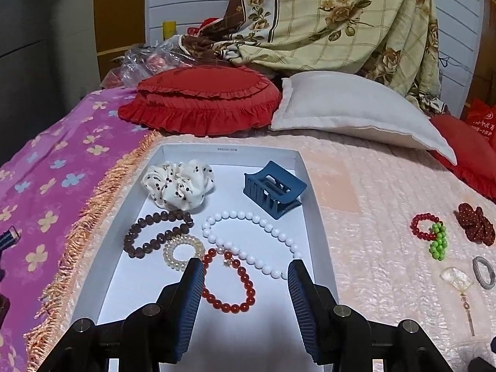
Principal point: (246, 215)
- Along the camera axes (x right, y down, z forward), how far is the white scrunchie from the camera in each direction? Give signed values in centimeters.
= (-7.1, -2.6, 25.2)
